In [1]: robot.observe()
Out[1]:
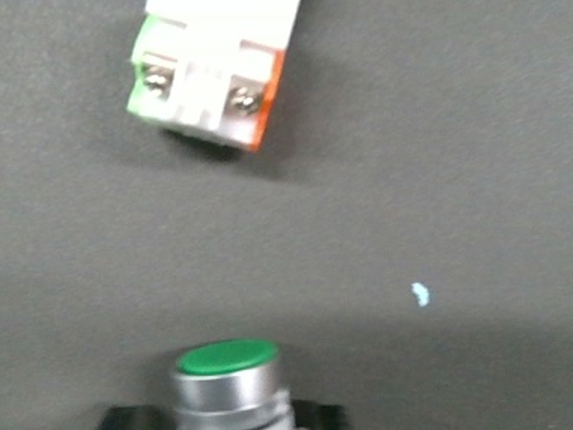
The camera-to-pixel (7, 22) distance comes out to 0.152 m.
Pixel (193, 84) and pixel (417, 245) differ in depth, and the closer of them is pixel (193, 84).
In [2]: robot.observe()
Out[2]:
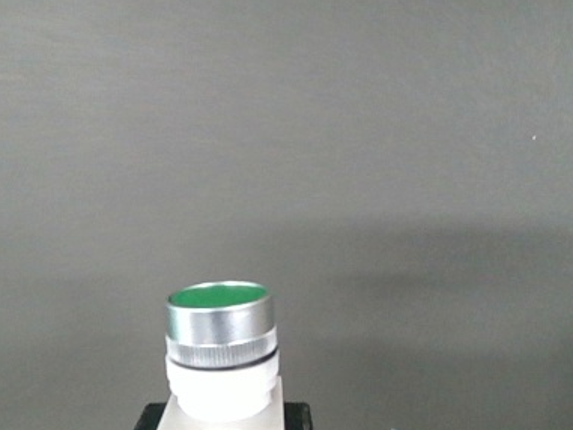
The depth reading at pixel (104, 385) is 0.263 m.
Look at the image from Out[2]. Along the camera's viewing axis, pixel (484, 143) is 0.255 m out.
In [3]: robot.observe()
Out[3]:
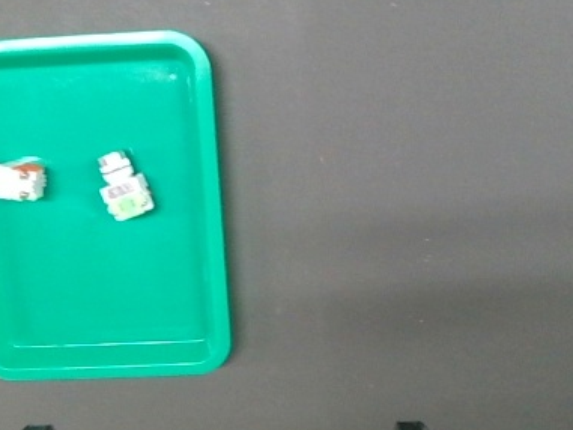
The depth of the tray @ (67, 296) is 0.593 m.
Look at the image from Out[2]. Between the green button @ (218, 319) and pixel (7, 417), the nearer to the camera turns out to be the green button @ (218, 319).
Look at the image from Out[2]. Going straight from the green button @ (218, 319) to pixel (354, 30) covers 0.154 m.
